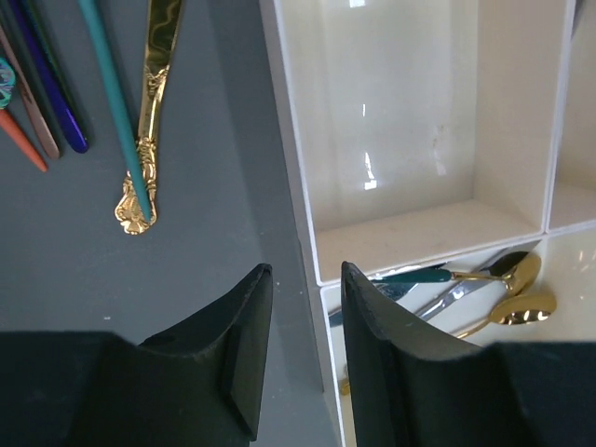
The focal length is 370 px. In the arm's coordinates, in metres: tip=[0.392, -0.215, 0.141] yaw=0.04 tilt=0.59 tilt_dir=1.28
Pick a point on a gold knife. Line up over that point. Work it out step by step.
Gold knife: at (154, 79)
Going straight down, the gripper lands at: (270, 199)
Offset right in the picture: about -0.069 m
Offset up in the picture: about 0.080 m
Picture right, in the arm's axes = (cos(yaw), sin(yaw)) = (cos(0.04), sin(0.04)) = (0.999, 0.040)
Picture up, in the arm's axes = (-sin(yaw), cos(yaw)) = (-0.040, 0.999)
Move = offset right * picture right + offset up * picture up = -0.069 * (0.999, 0.040) + 0.080 * (-0.040, 0.999) = (-0.072, 0.077) m
Target = tip + move = (0.392, -0.215) + (-0.072, 0.077) = (0.320, -0.138) m
Length of the move = sqrt((-0.072)^2 + 0.077^2) = 0.105 m
Lined up to begin with (within 0.02 m)? 0.105 >= 0.02, so no
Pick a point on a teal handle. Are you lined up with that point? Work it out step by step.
Teal handle: at (429, 275)
Going straight down, the gripper lands at: (270, 199)
Offset right in the picture: about 0.123 m
Offset up in the picture: about -0.066 m
Picture right, in the arm's axes = (cos(yaw), sin(yaw)) = (cos(0.04), sin(0.04)) = (0.999, 0.040)
Picture up, in the arm's axes = (-sin(yaw), cos(yaw)) = (-0.040, 0.999)
Move = offset right * picture right + offset up * picture up = 0.123 * (0.999, 0.040) + (-0.066) * (-0.040, 0.999) = (0.126, -0.061) m
Target = tip + move = (0.392, -0.215) + (0.126, -0.061) = (0.518, -0.276) m
Length of the move = sqrt(0.126^2 + (-0.061)^2) = 0.140 m
Lined up (within 0.02 m)? 0.140 >= 0.02, so no
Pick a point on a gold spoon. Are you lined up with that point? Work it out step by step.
Gold spoon: at (522, 309)
Going straight down, the gripper lands at: (270, 199)
Offset right in the picture: about 0.224 m
Offset up in the picture: about -0.113 m
Picture right, in the arm's axes = (cos(yaw), sin(yaw)) = (cos(0.04), sin(0.04)) = (0.999, 0.040)
Picture up, in the arm's axes = (-sin(yaw), cos(yaw)) = (-0.040, 0.999)
Move = offset right * picture right + offset up * picture up = 0.224 * (0.999, 0.040) + (-0.113) * (-0.040, 0.999) = (0.228, -0.104) m
Target = tip + move = (0.392, -0.215) + (0.228, -0.104) = (0.620, -0.319) m
Length of the move = sqrt(0.228^2 + (-0.104)^2) = 0.251 m
Lined up (within 0.02 m)? 0.251 >= 0.02, so no
